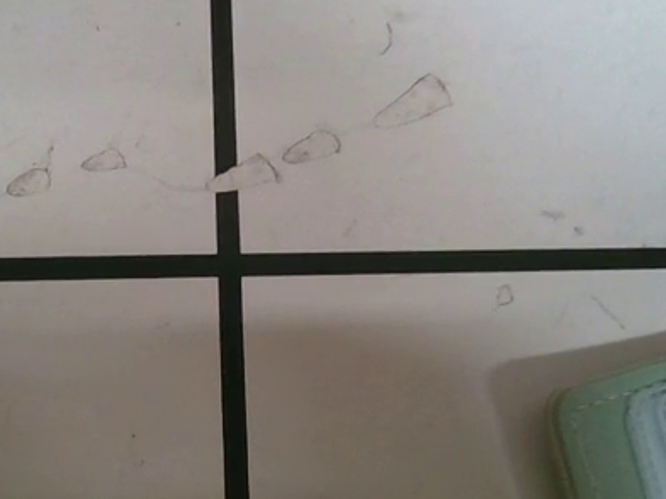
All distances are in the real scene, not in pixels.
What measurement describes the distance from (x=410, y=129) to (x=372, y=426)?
0.053 m

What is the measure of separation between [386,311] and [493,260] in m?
0.022

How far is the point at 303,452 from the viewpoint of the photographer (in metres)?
0.108

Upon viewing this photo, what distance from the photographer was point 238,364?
0.357ft

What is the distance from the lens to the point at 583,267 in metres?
0.126

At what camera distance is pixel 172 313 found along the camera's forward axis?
4.27 inches

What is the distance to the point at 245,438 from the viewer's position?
0.348ft

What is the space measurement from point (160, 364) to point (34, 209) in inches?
1.32

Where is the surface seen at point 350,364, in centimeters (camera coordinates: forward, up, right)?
(11.3, -1.9, 0.3)

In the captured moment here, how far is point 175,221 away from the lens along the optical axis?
112 mm

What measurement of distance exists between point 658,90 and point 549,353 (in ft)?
0.185

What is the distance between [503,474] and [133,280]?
70 mm

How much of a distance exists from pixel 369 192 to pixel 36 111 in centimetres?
5.9

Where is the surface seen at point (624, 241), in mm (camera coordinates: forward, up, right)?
(129, 1, 52)

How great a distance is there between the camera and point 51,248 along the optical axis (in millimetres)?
107

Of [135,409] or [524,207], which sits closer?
[135,409]

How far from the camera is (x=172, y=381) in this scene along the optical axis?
106 millimetres

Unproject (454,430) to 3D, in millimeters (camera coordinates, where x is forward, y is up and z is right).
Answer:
(114, -30, 20)

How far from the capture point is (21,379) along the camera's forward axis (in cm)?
10.1

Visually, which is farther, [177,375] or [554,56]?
[554,56]
